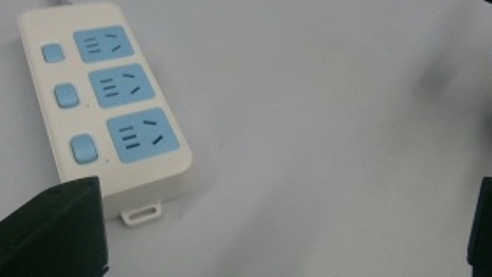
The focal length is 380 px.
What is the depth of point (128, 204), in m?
0.21
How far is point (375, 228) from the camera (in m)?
0.25
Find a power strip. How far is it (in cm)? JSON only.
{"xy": [116, 139], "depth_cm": 21.5}
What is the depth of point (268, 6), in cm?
37.1
